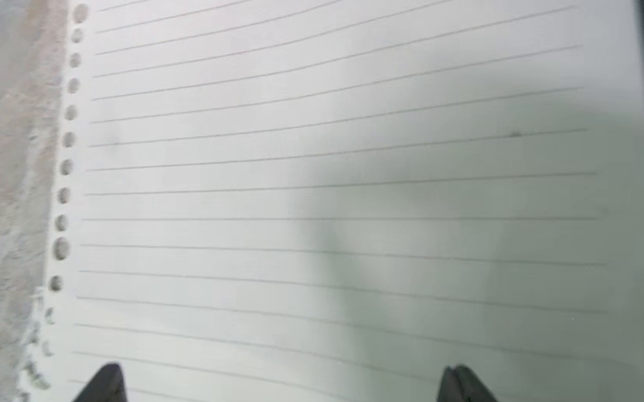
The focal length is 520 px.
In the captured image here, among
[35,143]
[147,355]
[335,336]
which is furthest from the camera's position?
[35,143]

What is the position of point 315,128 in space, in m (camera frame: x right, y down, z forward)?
(-0.002, -0.020, 0.150)

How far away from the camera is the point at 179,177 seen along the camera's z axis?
16.6 centimetres

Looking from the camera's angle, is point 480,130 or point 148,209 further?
point 148,209

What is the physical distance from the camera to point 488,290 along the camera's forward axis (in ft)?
0.44

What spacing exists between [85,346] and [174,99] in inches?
3.25

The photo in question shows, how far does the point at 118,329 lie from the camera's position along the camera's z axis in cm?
17.3

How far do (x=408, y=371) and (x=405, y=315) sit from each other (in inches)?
0.48

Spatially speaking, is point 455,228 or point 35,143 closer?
point 455,228

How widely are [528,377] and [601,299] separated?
0.075 ft

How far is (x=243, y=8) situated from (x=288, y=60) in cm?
2.5

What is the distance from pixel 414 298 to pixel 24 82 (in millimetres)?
169

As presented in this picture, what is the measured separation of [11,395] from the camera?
0.19 m

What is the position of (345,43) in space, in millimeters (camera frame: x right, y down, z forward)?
(7, -43, 146)

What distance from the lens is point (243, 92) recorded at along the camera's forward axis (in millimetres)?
159

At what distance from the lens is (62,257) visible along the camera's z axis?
0.18 metres

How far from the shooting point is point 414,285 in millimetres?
139

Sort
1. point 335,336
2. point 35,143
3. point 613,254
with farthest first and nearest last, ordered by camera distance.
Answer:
point 35,143
point 335,336
point 613,254

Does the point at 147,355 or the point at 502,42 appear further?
the point at 147,355

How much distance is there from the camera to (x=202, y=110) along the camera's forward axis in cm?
16.4

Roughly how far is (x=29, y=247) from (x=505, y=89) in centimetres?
17.1

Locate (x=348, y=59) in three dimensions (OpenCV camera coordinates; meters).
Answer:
(0.007, -0.038, 0.146)

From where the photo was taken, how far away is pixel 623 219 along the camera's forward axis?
12.2 centimetres
